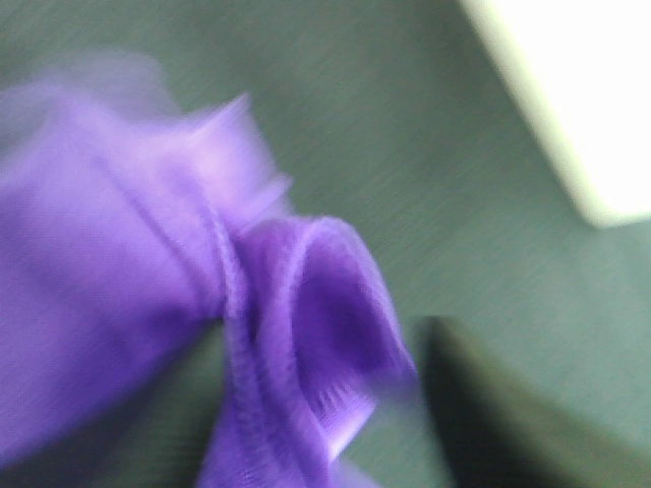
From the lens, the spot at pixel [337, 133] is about 27 centimeters away.
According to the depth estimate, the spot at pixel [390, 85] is 31 centimeters from the camera.
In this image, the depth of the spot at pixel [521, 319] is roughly 31 centimeters.
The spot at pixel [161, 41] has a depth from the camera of 23 centimeters.
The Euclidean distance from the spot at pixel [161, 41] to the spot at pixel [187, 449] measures 18 centimeters.
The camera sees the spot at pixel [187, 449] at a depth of 10 centimeters.
